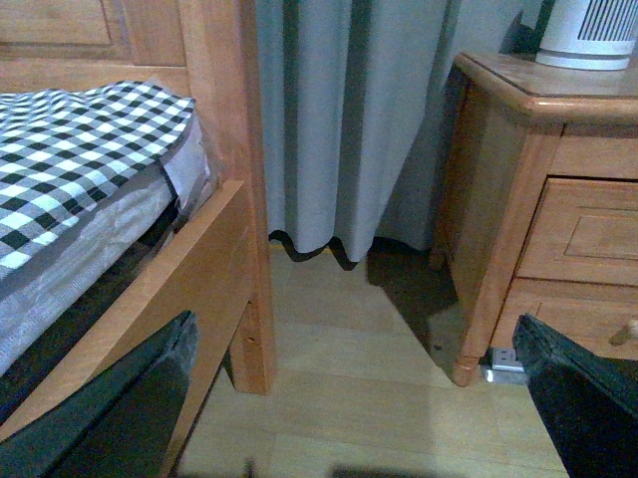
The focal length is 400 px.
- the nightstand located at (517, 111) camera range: 43.5 cm
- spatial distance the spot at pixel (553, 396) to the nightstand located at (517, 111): 42.7 cm
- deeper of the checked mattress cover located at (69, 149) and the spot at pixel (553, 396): the checked mattress cover located at (69, 149)
